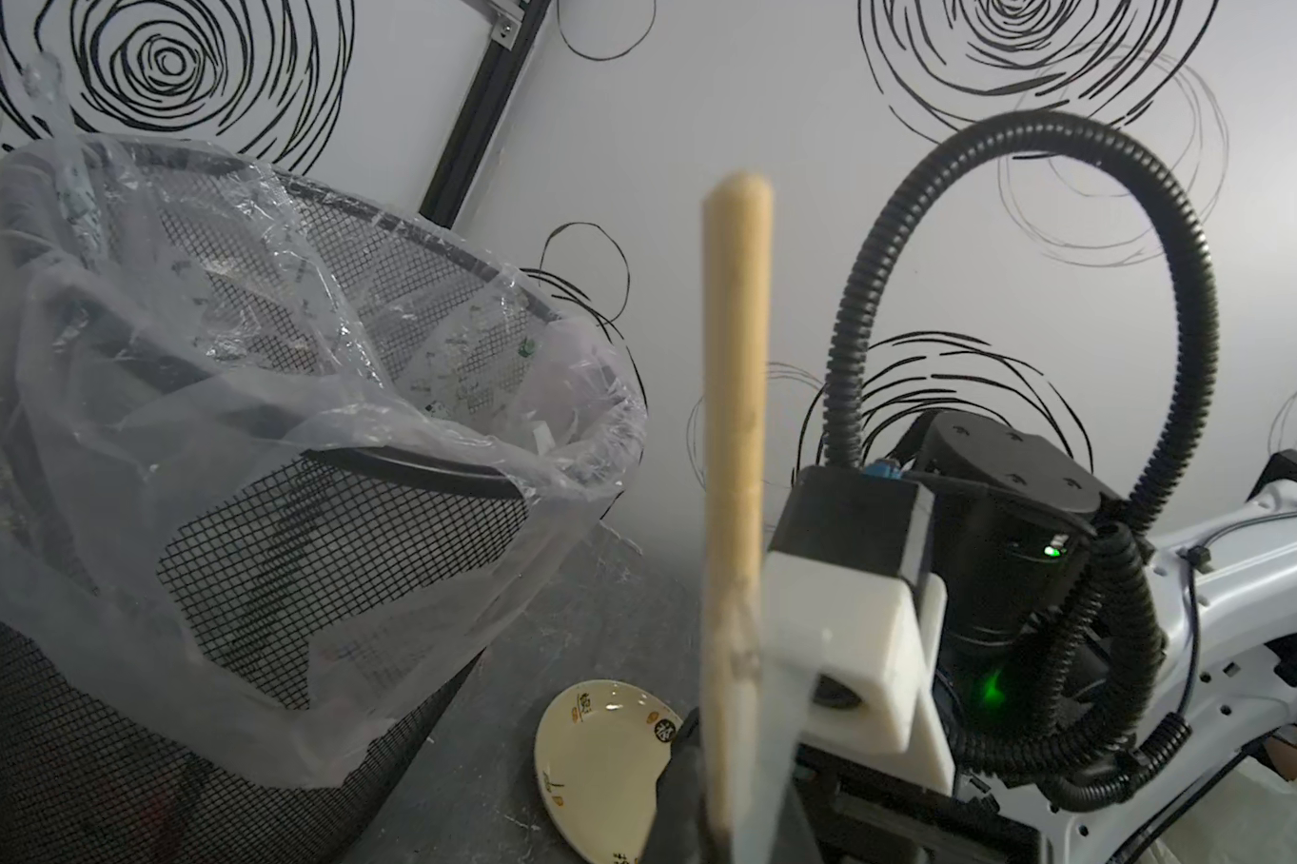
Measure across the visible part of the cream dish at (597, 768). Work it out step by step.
Real size ≈ 12.7 cm
Opposite edges: (572, 848), (623, 682)
Size in pixels = √((623 - 572)² + (848 - 682)²) = 174 px
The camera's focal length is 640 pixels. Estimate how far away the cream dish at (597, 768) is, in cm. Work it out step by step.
Distance = focal length · real size / size in pixels = 640 · 12.7 / 174 = 46.7 cm
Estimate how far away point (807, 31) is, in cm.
66.5
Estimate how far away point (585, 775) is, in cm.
45.9
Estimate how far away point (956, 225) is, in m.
0.66
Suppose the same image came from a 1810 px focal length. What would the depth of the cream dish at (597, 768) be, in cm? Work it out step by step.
Distance = focal length · real size / size in pixels = 1810 · 12.7 / 174 = 132.1 cm
